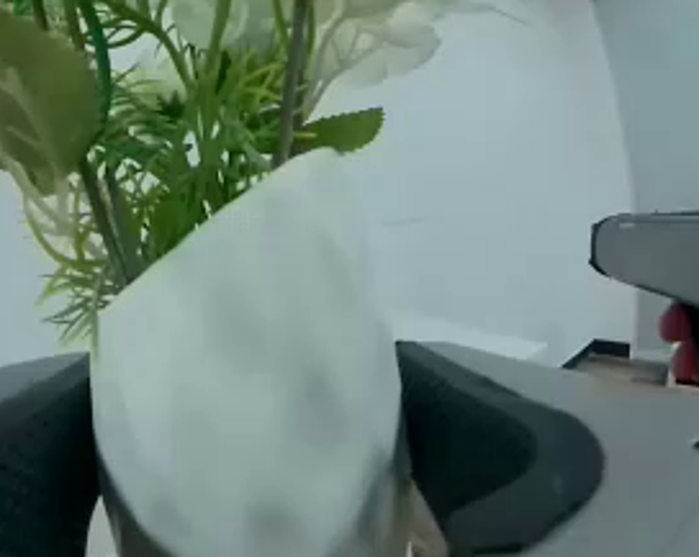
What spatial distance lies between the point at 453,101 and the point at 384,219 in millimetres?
742

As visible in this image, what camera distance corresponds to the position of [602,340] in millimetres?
2941

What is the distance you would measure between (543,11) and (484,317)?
220.2 cm

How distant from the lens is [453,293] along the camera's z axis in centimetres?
187.4

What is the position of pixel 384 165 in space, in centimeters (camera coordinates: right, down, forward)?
(15.2, -45.2, 156.0)

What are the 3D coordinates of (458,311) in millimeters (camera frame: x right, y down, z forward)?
(509, 165, 1908)

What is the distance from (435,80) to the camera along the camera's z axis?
169.9 centimetres

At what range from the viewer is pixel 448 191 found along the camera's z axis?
179.3cm

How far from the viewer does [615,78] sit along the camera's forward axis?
8.264ft

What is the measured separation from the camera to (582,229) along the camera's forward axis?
103.23 inches

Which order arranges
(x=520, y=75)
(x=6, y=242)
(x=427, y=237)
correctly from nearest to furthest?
(x=6, y=242)
(x=427, y=237)
(x=520, y=75)

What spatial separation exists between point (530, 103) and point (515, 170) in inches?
19.58

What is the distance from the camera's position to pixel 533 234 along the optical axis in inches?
88.33

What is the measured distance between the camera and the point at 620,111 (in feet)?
8.61

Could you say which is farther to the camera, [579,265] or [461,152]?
[579,265]

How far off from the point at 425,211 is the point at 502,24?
1391 millimetres
